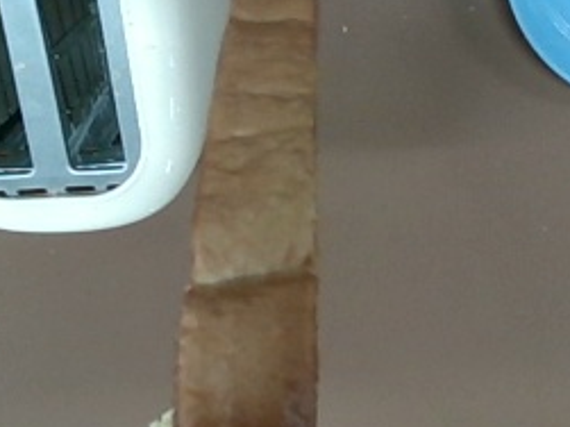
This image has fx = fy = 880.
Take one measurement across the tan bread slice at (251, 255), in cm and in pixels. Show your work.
Real size ≈ 1.8 cm
Edges: (194, 254), (315, 258)
Size in the image = sqrt((315 - 194)^2 + (258 - 254)^2) = 121 px
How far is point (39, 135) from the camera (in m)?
0.38
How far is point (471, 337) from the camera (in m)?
0.61
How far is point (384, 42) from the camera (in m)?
0.52
